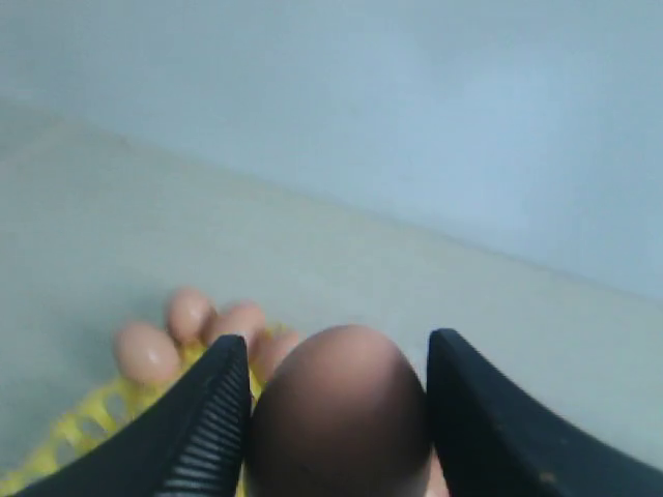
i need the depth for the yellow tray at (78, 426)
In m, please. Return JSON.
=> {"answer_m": 0.390}
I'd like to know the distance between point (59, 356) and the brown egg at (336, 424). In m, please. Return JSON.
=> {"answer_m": 0.493}
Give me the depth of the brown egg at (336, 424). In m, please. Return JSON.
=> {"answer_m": 0.097}
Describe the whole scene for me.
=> Two dark gripper fingers are at the bottom of the view, with a brownish-pink egg between them. Behind them, more eggs sit around a yellow holder on a pale surface. The background is a plain, light bluish area, and the picture is rather blurry.
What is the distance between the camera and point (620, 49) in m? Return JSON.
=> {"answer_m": 0.374}
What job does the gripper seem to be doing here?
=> Handling eggs at a tray
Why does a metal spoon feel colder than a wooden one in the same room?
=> Metal conducts heat away from your hand faster than wood does.
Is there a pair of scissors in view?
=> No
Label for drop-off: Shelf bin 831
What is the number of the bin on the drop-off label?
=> 831
